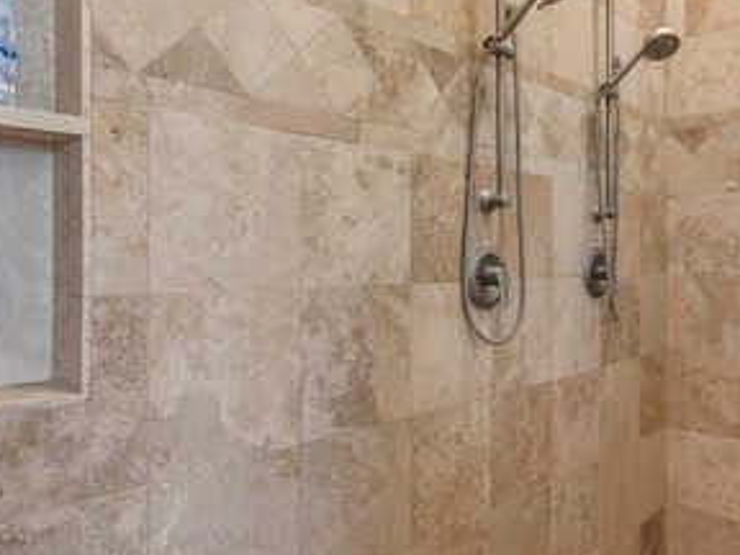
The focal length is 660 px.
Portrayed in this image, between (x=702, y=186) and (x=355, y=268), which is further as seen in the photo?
(x=702, y=186)

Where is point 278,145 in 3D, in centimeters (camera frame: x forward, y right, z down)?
(111, -15, -22)

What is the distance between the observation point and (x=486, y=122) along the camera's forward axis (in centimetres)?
147

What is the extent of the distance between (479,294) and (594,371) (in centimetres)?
59

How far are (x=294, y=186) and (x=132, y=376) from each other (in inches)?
15.6

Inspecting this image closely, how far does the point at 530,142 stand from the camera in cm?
160

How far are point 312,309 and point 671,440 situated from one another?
1571 mm

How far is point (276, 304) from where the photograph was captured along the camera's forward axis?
112 centimetres

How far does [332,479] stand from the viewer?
121cm

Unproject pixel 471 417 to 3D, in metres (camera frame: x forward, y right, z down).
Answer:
(1.47, 0.24, 0.31)

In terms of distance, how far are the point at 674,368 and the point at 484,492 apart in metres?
1.01

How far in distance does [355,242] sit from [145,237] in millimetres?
392

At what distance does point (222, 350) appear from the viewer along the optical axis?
1.06 meters

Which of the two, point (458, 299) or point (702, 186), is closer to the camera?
point (458, 299)

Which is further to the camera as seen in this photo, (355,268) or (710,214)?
(710,214)

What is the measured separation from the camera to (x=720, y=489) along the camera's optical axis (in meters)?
2.05

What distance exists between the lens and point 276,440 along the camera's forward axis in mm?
1129

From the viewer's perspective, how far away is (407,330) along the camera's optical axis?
4.36 feet

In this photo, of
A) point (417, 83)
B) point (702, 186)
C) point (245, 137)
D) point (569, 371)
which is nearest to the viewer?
point (245, 137)

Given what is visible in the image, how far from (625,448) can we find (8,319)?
1686 mm

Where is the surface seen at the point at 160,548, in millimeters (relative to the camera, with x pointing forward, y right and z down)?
(1009, -297, 392)

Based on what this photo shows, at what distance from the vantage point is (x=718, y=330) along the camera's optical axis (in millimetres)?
2040

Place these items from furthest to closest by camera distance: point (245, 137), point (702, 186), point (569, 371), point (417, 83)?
point (702, 186) > point (569, 371) > point (417, 83) > point (245, 137)
